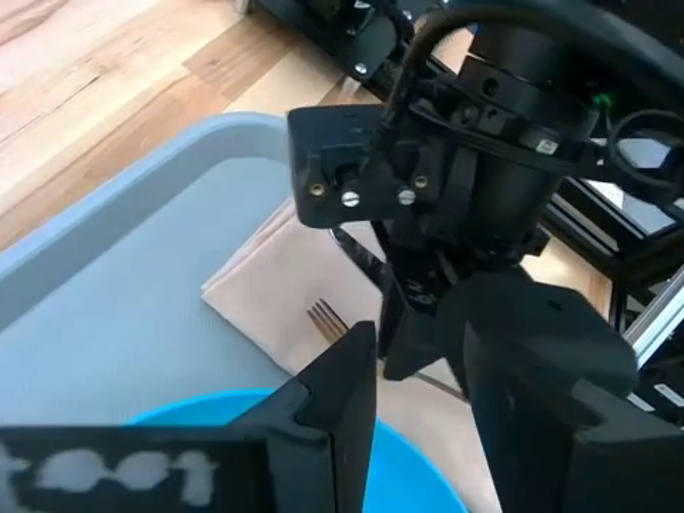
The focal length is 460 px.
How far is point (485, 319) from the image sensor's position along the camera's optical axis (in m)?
0.132

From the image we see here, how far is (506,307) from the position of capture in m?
0.139

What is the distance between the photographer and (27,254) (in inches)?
8.86

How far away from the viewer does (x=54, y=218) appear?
0.777 feet

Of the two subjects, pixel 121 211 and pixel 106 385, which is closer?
pixel 106 385

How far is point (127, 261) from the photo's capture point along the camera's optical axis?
25.9 cm

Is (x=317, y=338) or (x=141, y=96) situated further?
(x=141, y=96)

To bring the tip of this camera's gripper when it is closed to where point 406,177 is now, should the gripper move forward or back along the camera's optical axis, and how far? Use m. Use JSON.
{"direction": "forward", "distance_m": 0.051}

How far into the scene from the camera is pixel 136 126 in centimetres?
29.9

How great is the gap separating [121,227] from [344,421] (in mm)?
234

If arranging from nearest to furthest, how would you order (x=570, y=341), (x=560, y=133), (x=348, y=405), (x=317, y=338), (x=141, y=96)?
(x=348, y=405), (x=570, y=341), (x=560, y=133), (x=317, y=338), (x=141, y=96)

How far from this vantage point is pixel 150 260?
0.868ft

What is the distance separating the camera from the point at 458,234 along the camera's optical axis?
0.580 ft

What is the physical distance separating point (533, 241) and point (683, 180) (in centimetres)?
6.5

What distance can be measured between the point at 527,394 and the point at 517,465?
14 millimetres

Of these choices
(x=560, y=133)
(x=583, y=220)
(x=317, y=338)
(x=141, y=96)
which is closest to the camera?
(x=560, y=133)

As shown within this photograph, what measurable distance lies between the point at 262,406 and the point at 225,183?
0.829 feet

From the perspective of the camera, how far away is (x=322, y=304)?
0.289m

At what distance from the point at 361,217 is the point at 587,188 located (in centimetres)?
36.4

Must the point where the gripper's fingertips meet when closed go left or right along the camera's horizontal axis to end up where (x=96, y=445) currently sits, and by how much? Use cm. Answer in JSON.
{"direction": "left", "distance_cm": 3.9}

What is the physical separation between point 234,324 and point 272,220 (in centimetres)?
7.4

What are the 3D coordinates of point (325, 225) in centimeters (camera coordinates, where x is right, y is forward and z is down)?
(-0.5, 16.3, -1.1)

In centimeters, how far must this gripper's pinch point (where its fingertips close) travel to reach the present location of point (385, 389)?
18.4

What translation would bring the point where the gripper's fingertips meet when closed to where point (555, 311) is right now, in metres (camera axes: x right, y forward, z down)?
(0.048, 0.034, -0.003)

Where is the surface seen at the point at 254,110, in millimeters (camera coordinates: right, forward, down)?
(-62, 341, -106)

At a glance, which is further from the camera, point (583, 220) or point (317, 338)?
point (583, 220)

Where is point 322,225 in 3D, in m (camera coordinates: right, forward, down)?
(-0.006, 0.163, -0.011)
